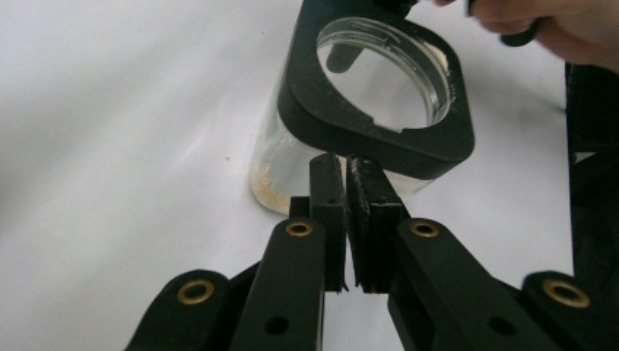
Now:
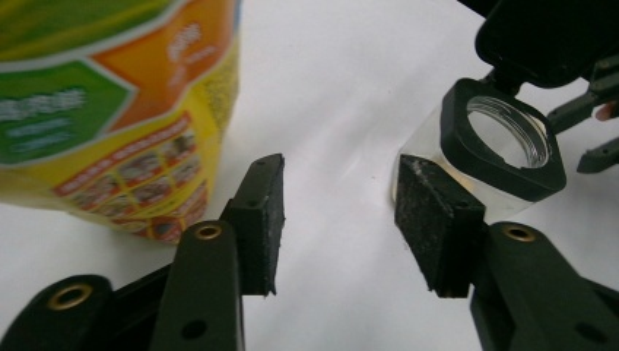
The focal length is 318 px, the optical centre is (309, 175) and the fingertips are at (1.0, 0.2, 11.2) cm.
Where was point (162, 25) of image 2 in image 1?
out of view
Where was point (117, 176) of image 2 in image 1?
out of view
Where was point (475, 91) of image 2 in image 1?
[338, 10]
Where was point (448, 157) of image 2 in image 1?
[289, 126]
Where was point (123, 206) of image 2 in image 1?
out of view
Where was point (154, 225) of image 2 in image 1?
out of view
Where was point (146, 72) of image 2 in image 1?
out of view
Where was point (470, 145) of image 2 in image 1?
[313, 103]
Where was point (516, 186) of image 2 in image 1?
[397, 161]
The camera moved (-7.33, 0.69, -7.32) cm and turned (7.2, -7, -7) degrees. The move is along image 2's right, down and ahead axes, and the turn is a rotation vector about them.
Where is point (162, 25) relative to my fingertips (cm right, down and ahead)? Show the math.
Same point in image 1: out of view, so can't triangulate
Estimated depth: about 9.2 cm
Right of the camera = (x - centre x) * depth / focal length = (162 - 309) * 9.2 / 318 = -4.3 cm
Down from the camera = (y - centre y) * depth / focal length = (25 - 175) * 9.2 / 318 = -4.3 cm
From the fingertips = (right, down, depth) - fingertips = (-4.3, -4.3, 9.2) - (1.0, 0.2, 11.2) = (-5.3, -4.5, -2.0) cm
Is that point where the fingertips would close? no
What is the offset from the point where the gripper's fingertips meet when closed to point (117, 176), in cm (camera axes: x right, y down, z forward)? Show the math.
Same point in image 1: out of view, so can't triangulate
Estimated depth: about 11.1 cm
Right of the camera = (x - centre x) * depth / focal length = (117 - 309) * 11.1 / 318 = -6.7 cm
Down from the camera = (y - centre y) * depth / focal length = (176 - 175) * 11.1 / 318 = 0.0 cm
From the fingertips = (right, down, depth) - fingertips = (-6.7, 0.0, 11.1) - (1.0, 0.2, 11.2) = (-7.7, -0.2, -0.1) cm
Is that point where the fingertips would close? no
